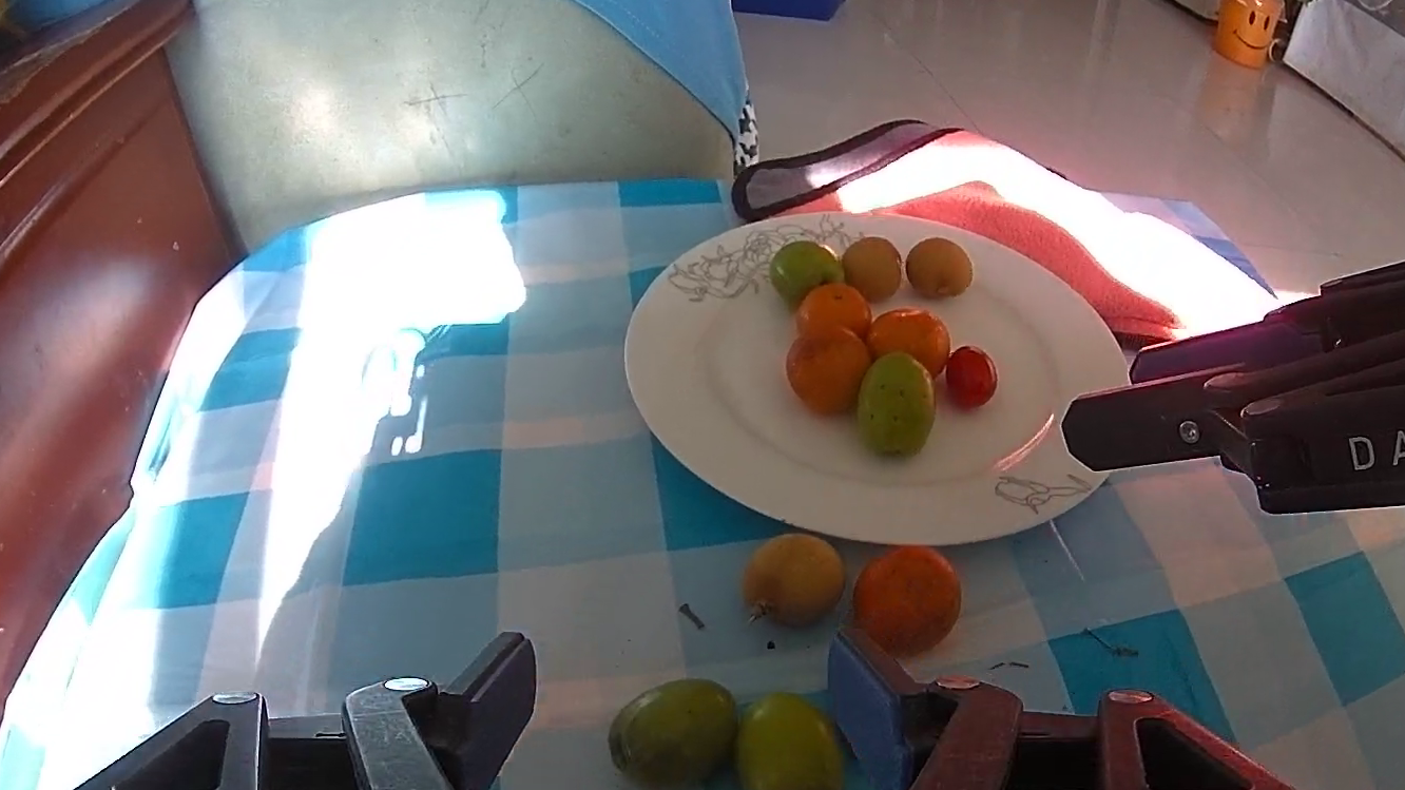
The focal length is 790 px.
The yellowish fruit is roughly 0.029m across.
The range from the camera to the white plate is 0.306m.
The checked tablecloth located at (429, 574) sits 0.253m from the camera.
A straight line from the checked tablecloth to the yellowish fruit located at (793, 579) would be 0.120m long.
